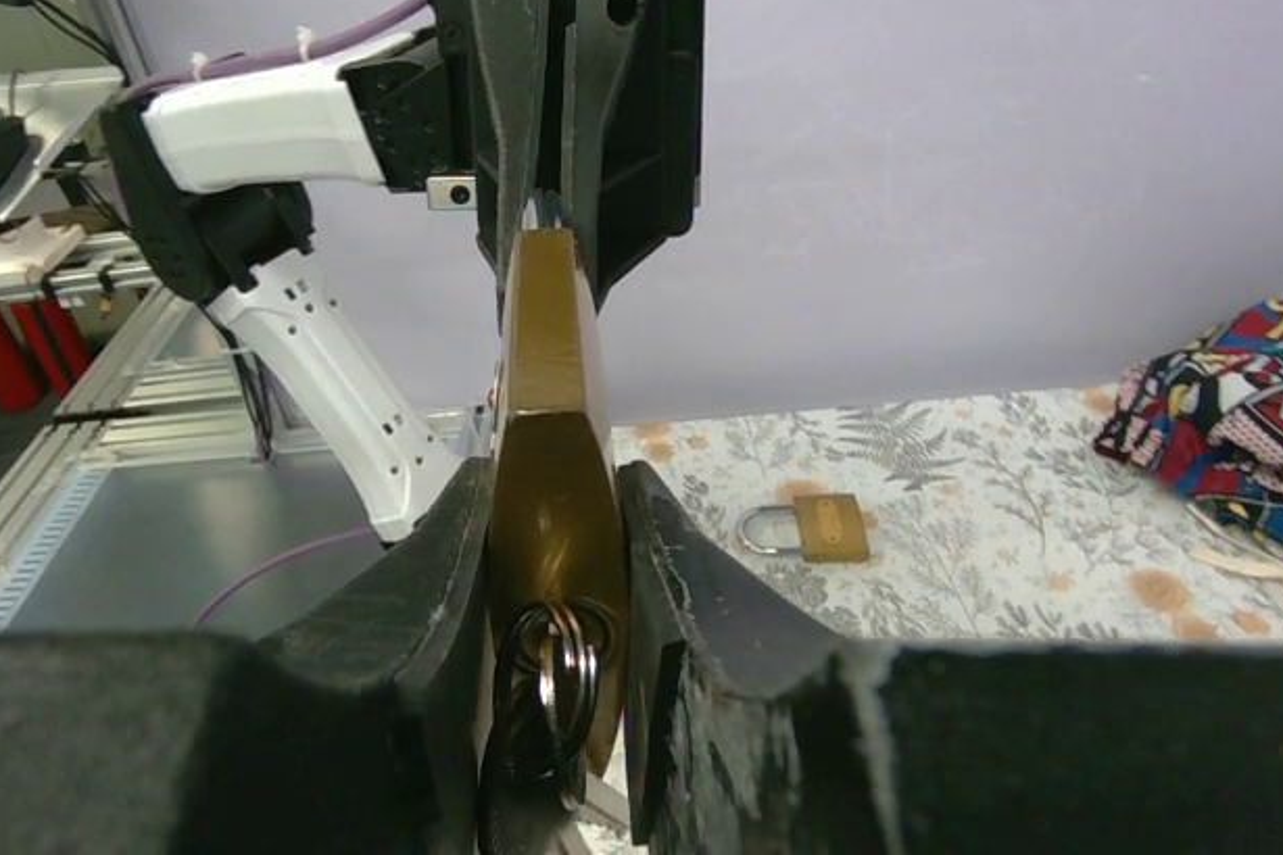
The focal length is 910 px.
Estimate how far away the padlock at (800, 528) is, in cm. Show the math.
Actual span ≈ 10.2 cm
Opposite edges: (737, 528), (864, 528)
Span in the image = 864 − 737 = 127 px
Depth = focal length × actual span / span in the image = 910 × 10.2 / 127 = 73.1 cm
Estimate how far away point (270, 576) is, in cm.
78.2
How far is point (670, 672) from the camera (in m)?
0.071
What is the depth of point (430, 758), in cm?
6.1
